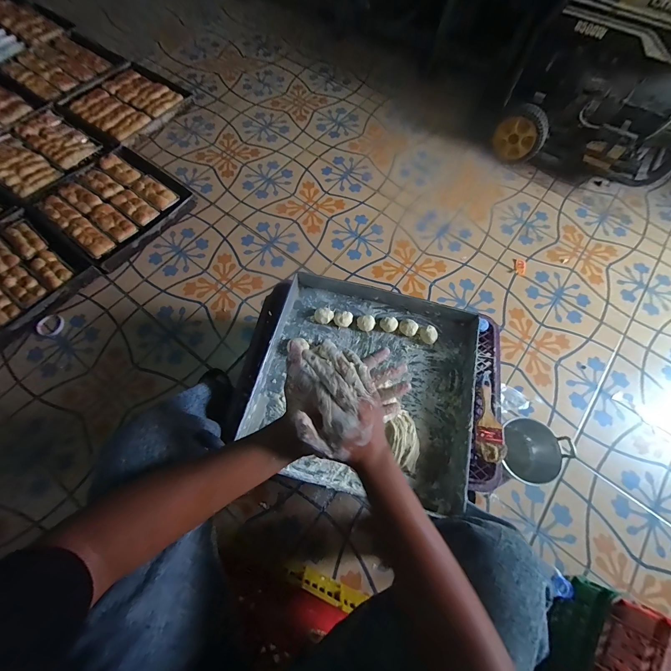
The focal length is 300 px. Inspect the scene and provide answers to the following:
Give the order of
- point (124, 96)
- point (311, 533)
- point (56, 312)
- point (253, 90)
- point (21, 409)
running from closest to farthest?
point (311, 533), point (21, 409), point (56, 312), point (124, 96), point (253, 90)

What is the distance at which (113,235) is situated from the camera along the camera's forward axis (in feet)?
3.67

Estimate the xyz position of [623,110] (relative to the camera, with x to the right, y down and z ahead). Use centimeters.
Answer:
(109.9, -85.7, 113.2)

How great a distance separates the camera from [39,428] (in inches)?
36.64

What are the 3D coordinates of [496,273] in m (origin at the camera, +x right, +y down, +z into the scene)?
(0.632, -0.241, 1.163)

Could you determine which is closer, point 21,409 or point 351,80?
point 21,409

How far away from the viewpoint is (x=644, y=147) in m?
1.21

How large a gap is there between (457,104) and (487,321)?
4.444 feet

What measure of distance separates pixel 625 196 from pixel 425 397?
1512 millimetres

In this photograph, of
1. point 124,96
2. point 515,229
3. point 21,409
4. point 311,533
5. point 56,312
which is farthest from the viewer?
point 124,96

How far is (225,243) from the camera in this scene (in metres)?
1.19

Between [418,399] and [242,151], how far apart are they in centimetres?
136.9

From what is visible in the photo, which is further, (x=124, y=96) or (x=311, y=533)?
(x=124, y=96)

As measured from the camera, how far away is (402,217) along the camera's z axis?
1260 millimetres

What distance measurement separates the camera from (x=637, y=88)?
1076mm

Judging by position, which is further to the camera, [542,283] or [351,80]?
[351,80]

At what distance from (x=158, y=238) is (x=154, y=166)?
366mm

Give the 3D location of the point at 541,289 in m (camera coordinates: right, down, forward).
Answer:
(0.797, -0.178, 1.146)

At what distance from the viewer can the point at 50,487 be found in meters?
0.91

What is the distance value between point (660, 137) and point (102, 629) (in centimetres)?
210.1

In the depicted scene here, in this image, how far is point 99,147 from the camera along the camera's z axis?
126.2 cm

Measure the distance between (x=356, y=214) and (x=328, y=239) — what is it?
179 mm

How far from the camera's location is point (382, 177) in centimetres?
136.6
